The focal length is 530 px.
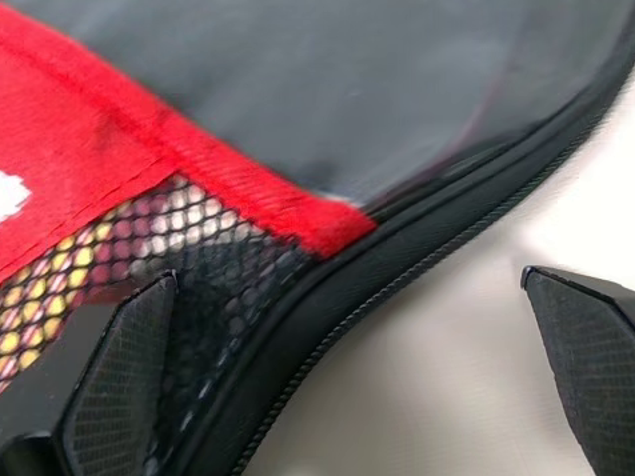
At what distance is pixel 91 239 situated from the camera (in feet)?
0.357

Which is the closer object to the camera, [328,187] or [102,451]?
[102,451]

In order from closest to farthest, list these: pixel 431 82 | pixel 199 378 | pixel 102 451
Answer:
pixel 102 451 < pixel 199 378 < pixel 431 82

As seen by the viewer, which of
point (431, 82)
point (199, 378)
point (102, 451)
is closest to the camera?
point (102, 451)

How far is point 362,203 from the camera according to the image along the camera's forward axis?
0.107 m

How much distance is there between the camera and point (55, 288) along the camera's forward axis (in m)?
0.106

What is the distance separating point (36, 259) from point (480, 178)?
0.309 feet

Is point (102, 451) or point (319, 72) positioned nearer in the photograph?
point (102, 451)

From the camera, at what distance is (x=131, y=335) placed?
0.249 feet

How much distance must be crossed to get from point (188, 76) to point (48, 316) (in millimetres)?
64

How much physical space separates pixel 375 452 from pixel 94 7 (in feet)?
0.444

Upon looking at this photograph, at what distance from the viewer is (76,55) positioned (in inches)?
4.98

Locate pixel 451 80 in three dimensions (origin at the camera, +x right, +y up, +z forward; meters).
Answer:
(0.030, 0.036, 0.121)

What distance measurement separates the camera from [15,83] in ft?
0.418

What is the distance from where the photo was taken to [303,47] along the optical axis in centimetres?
12.7

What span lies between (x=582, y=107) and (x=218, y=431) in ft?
0.335

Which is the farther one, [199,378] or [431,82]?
[431,82]

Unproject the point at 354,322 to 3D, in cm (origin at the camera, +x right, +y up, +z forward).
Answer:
(0.7, -1.7, 10.9)

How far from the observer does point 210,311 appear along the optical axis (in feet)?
0.328

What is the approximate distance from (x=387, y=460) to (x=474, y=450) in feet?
0.057

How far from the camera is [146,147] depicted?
11.3 cm

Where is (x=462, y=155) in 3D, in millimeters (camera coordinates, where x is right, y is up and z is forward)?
(30, 17, 110)

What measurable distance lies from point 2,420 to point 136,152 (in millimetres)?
69
